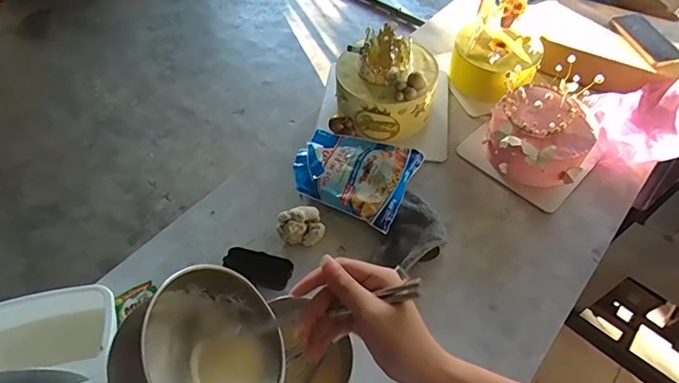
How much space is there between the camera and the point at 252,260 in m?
0.69

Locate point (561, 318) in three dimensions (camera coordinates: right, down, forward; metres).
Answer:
(0.353, 0.201, 0.687)

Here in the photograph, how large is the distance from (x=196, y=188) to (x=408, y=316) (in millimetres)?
1432

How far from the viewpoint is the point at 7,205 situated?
1648 millimetres

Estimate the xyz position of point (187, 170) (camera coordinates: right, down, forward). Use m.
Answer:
(-0.582, -0.081, 1.658)

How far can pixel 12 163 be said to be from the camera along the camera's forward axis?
1.72 m

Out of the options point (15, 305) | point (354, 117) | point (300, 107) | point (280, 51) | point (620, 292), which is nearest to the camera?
point (15, 305)

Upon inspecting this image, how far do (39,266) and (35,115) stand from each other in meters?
0.59

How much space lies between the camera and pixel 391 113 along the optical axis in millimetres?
792

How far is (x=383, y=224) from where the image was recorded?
2.377 ft

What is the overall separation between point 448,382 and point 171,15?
248.9cm

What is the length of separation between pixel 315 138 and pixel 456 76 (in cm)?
34.2

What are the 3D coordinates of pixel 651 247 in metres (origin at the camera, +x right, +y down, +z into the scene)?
(0.638, 0.114, 0.883)

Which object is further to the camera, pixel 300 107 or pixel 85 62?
pixel 85 62

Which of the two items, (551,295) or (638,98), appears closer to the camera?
(551,295)

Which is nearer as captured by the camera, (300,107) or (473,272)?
(473,272)

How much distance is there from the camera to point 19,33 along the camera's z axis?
7.302 feet

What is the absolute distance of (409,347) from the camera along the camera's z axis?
0.31 metres

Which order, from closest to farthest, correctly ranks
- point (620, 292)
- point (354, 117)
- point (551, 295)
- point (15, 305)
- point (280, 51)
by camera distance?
1. point (15, 305)
2. point (551, 295)
3. point (354, 117)
4. point (620, 292)
5. point (280, 51)

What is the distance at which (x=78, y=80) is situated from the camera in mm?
2036

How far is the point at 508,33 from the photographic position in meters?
0.91

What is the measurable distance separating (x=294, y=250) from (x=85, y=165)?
135.6cm

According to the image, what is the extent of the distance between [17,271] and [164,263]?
3.707ft
